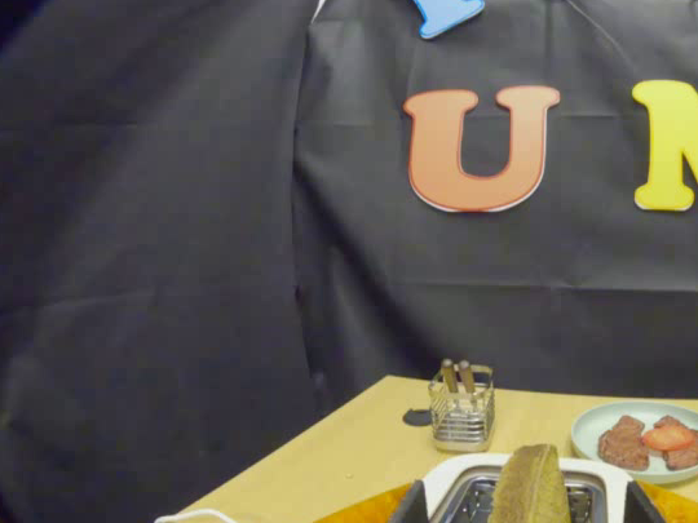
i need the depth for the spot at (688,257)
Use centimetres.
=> 56
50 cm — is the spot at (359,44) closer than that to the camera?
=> no
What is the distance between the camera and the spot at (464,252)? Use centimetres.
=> 78
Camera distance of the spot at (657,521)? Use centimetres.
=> 7
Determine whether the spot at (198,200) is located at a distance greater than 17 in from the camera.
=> yes
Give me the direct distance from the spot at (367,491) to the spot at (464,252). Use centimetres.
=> 54
